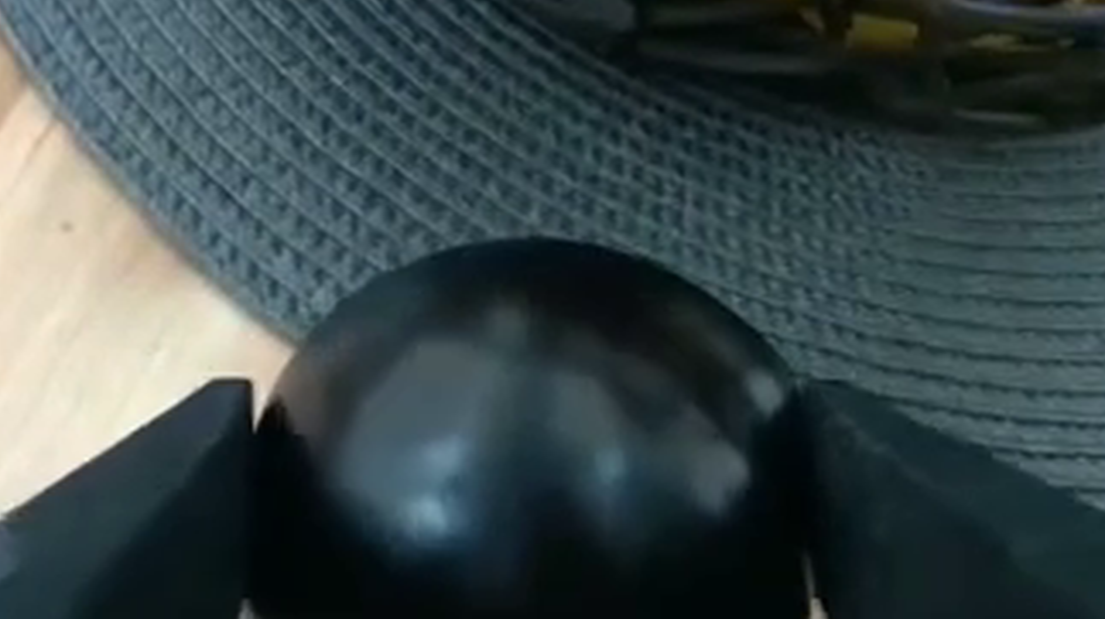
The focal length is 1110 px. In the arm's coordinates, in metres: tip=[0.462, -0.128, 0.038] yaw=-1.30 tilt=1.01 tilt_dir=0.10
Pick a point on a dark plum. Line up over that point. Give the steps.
Dark plum: at (518, 511)
Going straight down, the gripper lands at: (529, 435)
Offset right in the image ≈ -0.006 m
Offset up in the image ≈ -0.013 m
Image right, in the arm's axes = (cos(yaw), sin(yaw)) = (cos(-1.30), sin(-1.30)) = (0.267, -0.964)
Image up, in the arm's axes = (-sin(yaw), cos(yaw)) = (0.964, 0.267)
Move = offset right × image right + offset up × image up = -0.006 × (0.267, -0.964) + (-0.013) × (0.964, 0.267) = (-0.014, 0.002) m
Goal = tip + move = (0.462, -0.128) + (-0.014, 0.002) = (0.448, -0.126) m
Distance to move = √((-0.014)² + 0.002²) = 0.014 m
Lined up before the move (within 0.02 m)? 0.014 < 0.02, so yes
